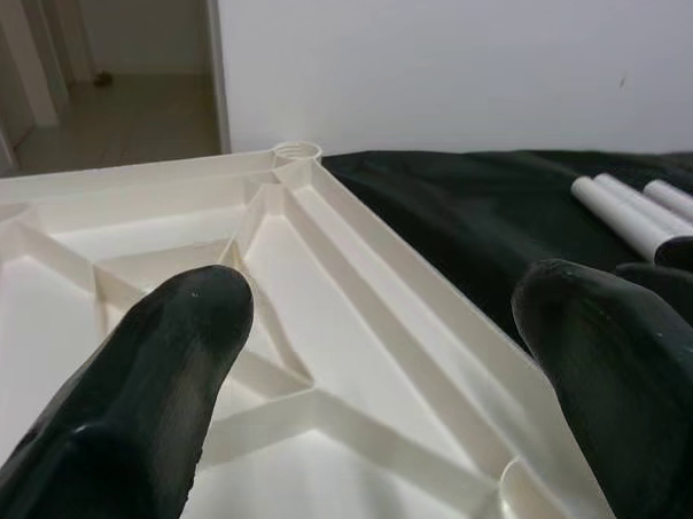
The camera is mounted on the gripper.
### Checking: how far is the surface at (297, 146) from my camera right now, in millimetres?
The depth is 492 mm.

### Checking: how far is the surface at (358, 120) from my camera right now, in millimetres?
The depth is 516 mm.

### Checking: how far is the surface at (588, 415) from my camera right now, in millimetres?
The depth is 76 mm.

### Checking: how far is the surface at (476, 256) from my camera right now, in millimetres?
The depth is 376 mm.

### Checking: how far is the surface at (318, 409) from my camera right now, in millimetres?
The depth is 235 mm.

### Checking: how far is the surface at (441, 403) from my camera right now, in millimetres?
The depth is 242 mm.

